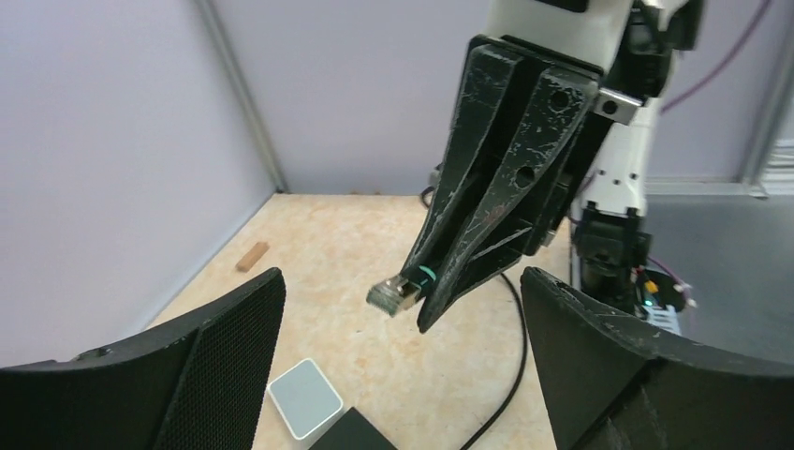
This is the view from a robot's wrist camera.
Q: First claim: the plug is closer to the camera than the pale grey-blue card at pixel (x=304, y=398). Second claim: the pale grey-blue card at pixel (x=304, y=398) is closer to the camera than the plug. Which should be accepted, the second claim or the first claim?
A: The first claim.
Q: If a robot cleared objects in order of distance from the camera, nearest first, would the pale grey-blue card at pixel (x=304, y=398) be cleared before the plug?
A: No.
